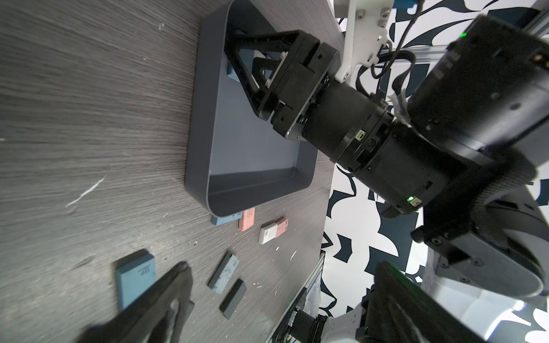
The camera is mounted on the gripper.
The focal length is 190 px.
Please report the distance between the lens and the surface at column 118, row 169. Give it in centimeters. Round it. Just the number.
14

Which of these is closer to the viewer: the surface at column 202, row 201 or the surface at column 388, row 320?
surface at column 388, row 320

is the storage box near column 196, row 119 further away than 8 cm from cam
Yes.

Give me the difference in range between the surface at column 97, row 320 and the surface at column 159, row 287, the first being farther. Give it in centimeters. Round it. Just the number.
7

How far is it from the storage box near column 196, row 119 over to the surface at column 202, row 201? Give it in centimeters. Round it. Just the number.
7

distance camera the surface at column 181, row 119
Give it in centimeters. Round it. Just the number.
17

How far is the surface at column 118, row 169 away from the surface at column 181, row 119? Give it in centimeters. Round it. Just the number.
6

